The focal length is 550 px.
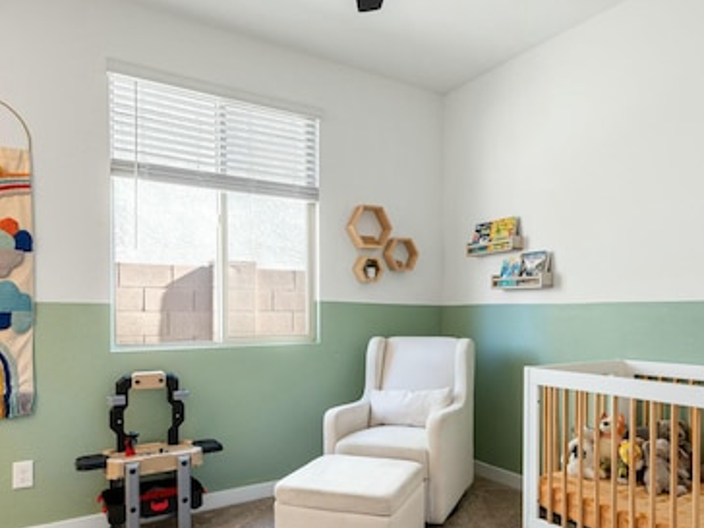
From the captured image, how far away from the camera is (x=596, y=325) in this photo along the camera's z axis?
2762 mm

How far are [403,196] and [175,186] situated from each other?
1450mm

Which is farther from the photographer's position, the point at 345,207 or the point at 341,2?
the point at 345,207

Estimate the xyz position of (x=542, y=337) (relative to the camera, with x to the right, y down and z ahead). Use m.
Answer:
(1.11, 0.43, 3.08)

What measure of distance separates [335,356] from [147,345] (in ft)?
3.50

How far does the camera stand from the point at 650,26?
8.60 feet

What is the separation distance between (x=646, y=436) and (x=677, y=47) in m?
1.77

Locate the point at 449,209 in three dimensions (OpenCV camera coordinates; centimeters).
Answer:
(69, -37, 384)

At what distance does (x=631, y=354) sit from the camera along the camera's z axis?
8.50 feet

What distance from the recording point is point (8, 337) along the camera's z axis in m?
2.56

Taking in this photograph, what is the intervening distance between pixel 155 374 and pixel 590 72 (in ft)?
8.91

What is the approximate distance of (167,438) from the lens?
283 cm

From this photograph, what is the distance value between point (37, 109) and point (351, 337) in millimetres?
1975

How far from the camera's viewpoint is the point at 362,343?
3.50 metres

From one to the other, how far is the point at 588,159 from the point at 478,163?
2.81 feet

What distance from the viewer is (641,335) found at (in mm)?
2554

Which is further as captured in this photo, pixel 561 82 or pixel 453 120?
pixel 453 120

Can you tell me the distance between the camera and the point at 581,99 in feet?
9.68

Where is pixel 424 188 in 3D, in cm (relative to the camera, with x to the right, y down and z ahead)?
(52, -51, 385)

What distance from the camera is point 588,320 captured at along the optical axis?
9.19ft
